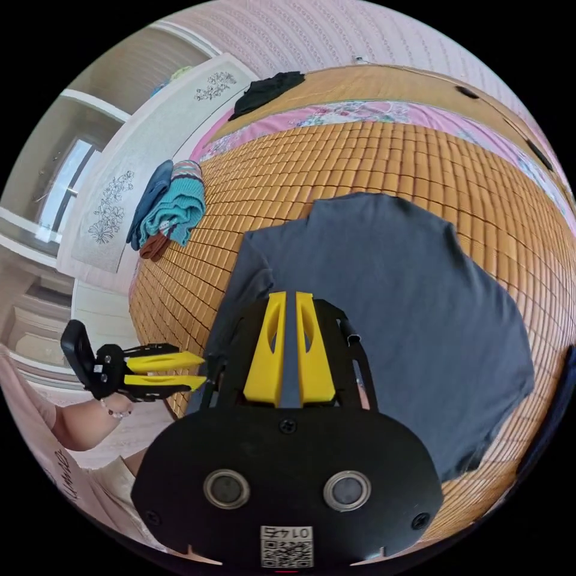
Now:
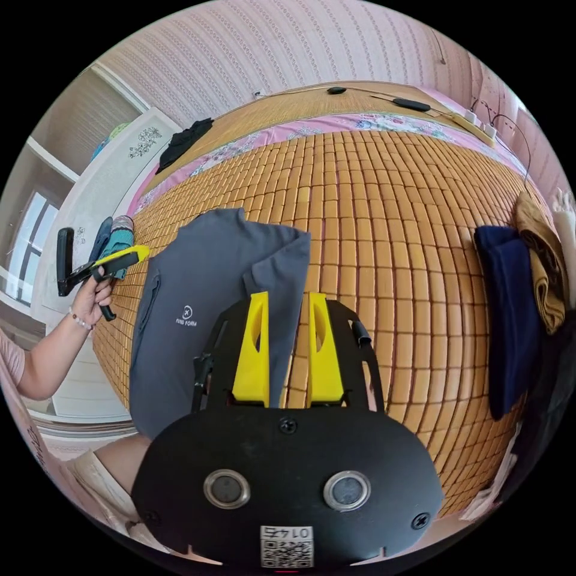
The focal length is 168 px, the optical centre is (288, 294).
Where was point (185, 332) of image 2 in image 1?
hidden
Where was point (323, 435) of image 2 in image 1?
on the gripper
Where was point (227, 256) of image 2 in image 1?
[433, 299]
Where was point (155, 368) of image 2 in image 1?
hidden
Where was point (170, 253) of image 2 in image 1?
[291, 237]
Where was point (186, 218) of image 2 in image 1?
[319, 185]
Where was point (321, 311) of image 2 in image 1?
moved
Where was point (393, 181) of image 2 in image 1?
out of view
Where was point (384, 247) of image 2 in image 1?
out of view
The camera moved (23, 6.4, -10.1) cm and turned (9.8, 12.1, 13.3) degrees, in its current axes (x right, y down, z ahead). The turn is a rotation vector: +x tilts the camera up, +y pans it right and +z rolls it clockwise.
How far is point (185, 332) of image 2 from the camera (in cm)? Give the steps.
Same point in image 1: hidden, so can't triangulate
Estimated depth ≈ 26.2 cm
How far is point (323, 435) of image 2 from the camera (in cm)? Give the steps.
Same point in image 1: it moves with the camera, so can't triangulate
Estimated depth ≈ 4.1 cm
